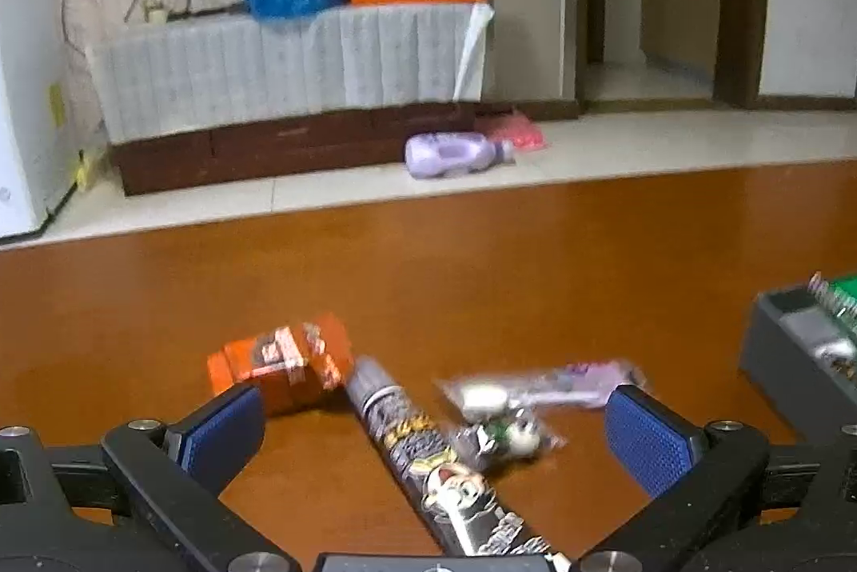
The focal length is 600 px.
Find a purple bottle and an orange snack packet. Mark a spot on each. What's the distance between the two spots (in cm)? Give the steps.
Purple bottle: at (431, 153), depth ≈ 182.5 cm
Orange snack packet: at (297, 366), depth ≈ 27.2 cm
Difference in the image plane ≈ 34.5 cm
Depth difference = 182.5 - 27.2 = 155.3 cm
Total distance = √(difference in the image plane² + depth difference²) = √(34.5² + 155.3²) = 159.1 cm
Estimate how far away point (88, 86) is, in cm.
197.0
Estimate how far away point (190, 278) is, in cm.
39.7
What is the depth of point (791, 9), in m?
2.461
